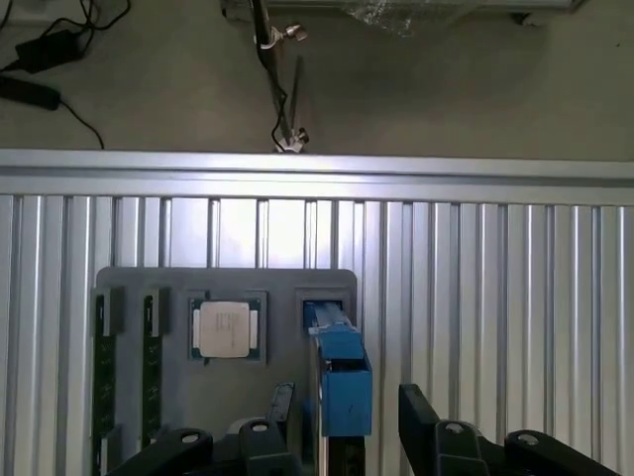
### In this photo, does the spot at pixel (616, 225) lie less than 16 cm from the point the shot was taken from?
No.

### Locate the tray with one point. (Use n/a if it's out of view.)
(280, 317)

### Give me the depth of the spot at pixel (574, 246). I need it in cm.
About 32 cm.

